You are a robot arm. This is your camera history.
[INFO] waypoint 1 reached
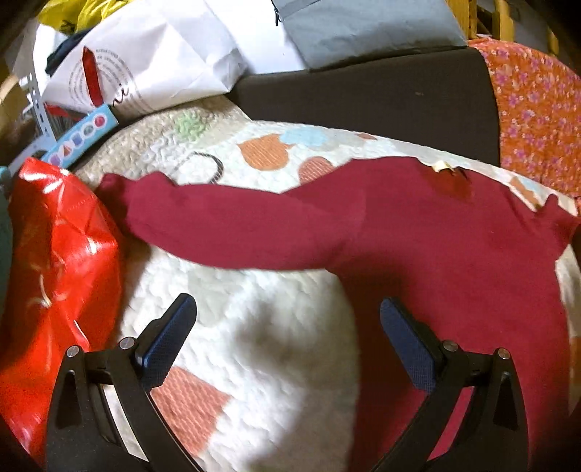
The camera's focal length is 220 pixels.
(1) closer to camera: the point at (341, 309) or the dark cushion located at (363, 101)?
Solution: the point at (341, 309)
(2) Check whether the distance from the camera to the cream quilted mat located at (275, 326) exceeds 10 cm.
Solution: yes
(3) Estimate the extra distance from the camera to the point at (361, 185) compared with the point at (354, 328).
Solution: ~7.3 cm
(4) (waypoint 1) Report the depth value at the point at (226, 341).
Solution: ~17.8 cm
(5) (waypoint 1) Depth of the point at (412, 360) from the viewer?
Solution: ~7.2 cm
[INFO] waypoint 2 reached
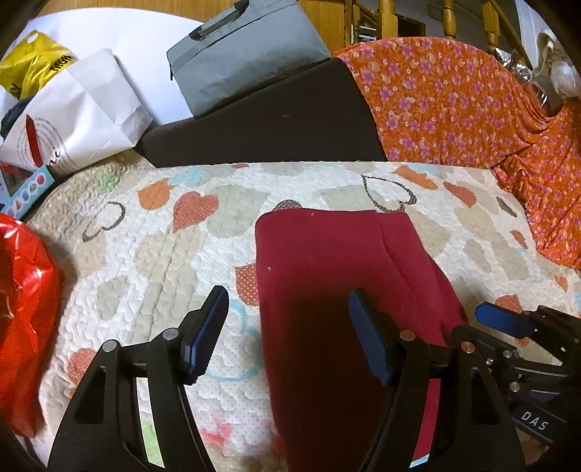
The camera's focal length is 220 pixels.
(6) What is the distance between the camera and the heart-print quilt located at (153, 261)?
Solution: ~27.5 cm
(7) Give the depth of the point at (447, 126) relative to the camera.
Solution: ~42.5 cm
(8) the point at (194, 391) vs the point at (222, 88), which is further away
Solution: the point at (222, 88)
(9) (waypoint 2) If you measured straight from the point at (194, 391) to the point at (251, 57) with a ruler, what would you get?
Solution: ~58.0 cm
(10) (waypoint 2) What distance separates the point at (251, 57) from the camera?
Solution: ~37.0 cm
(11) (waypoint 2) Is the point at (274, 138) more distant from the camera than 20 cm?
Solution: yes
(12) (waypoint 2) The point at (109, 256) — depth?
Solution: ~27.4 cm
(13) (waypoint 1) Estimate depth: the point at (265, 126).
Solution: ~40.8 cm
